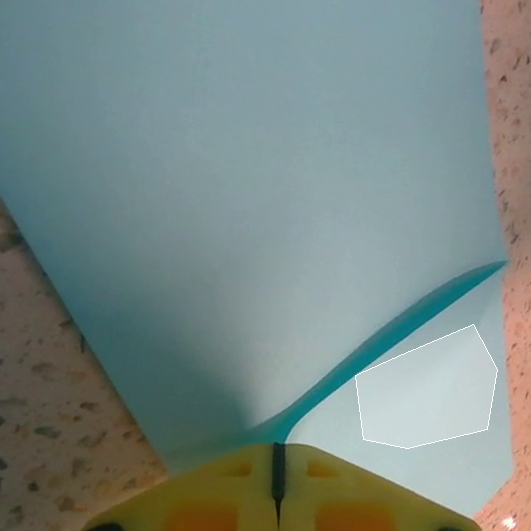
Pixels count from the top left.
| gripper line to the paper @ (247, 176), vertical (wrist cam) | up: 5 cm |
